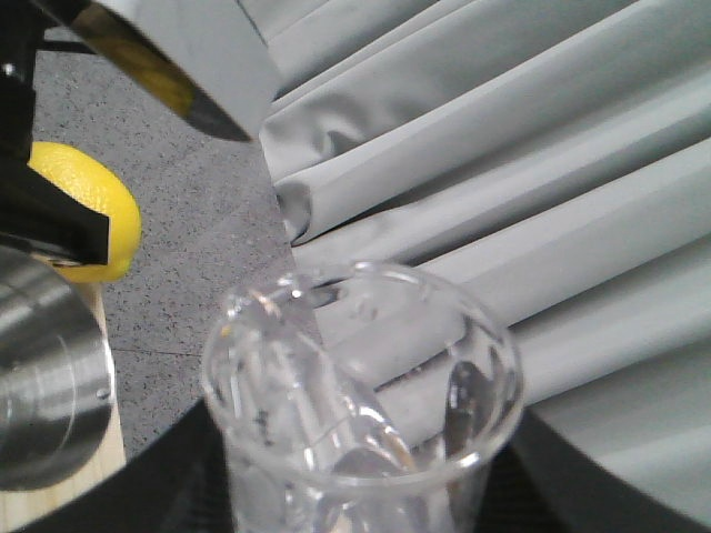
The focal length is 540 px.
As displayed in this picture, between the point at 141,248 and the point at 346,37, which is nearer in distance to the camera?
the point at 141,248

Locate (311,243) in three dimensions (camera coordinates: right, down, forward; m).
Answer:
(-0.061, -0.014, 0.686)

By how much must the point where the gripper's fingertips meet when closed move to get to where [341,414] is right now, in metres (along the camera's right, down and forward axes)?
(-0.005, 0.003, 0.001)

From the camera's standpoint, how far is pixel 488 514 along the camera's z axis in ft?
0.302

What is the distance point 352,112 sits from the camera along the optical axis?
0.700 m

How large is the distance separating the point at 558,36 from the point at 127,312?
0.551 metres

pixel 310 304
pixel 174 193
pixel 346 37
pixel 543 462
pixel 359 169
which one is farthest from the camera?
pixel 346 37

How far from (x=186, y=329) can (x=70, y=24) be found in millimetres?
355

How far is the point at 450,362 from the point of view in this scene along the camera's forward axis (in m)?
0.110

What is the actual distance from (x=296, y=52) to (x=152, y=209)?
1.237 ft

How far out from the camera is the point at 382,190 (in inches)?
25.58

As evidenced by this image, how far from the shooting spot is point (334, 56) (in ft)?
2.424

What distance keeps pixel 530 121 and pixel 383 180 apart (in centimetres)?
17.5

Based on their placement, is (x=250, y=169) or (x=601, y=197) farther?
(x=250, y=169)

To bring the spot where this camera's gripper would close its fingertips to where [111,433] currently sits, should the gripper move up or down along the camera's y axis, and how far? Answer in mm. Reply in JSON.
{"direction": "down", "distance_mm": 70}

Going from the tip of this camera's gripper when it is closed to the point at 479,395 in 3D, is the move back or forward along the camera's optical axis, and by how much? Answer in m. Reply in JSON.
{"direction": "back", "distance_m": 0.019}

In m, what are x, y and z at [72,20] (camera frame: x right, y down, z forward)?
(-0.058, -0.048, 0.112)

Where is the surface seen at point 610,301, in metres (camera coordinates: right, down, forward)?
(0.251, 0.047, 0.547)

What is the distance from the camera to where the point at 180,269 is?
466 mm

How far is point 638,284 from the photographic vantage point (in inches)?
21.36

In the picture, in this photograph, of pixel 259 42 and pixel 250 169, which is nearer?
pixel 259 42

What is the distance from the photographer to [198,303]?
0.468 m

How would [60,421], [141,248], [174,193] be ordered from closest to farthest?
[60,421] → [141,248] → [174,193]

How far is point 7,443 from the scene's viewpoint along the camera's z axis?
0.116 meters

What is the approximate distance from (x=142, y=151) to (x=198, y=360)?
0.196m

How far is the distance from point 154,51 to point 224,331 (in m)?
0.060

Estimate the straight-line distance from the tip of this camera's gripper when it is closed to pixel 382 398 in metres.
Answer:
0.006
